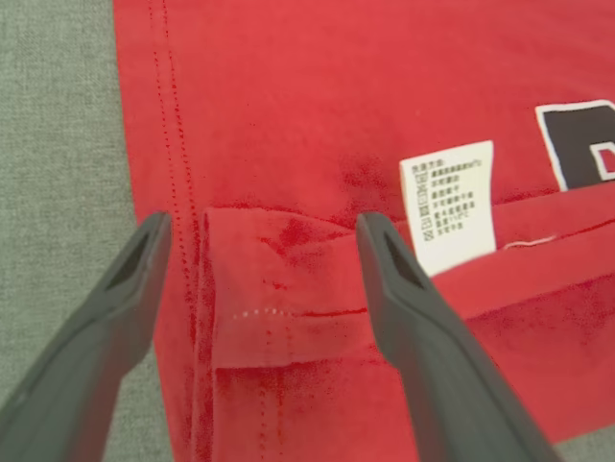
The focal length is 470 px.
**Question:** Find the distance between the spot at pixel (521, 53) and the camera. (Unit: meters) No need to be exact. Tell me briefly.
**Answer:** Estimated at 0.17 m.

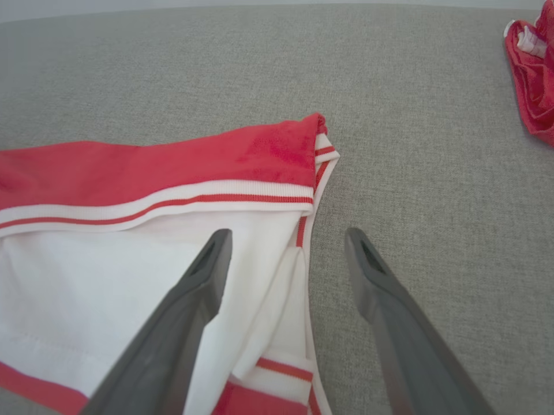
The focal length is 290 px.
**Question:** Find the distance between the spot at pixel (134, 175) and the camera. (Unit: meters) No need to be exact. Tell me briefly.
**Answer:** Estimated at 0.17 m.

